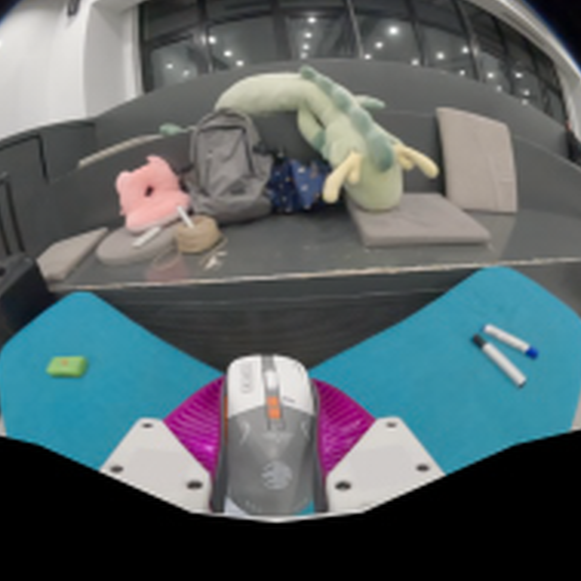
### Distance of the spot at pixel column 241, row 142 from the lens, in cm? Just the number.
87.4

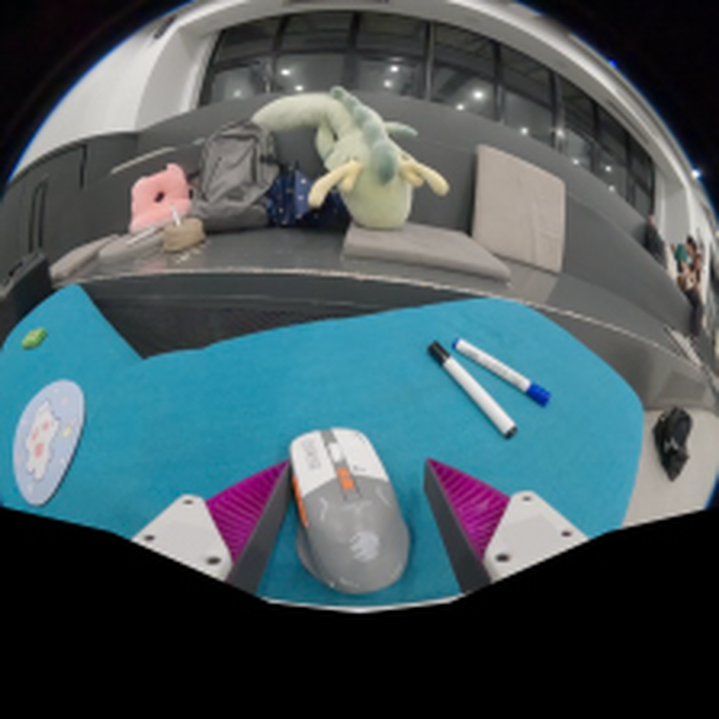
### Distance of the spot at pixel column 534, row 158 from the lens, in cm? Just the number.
116.8

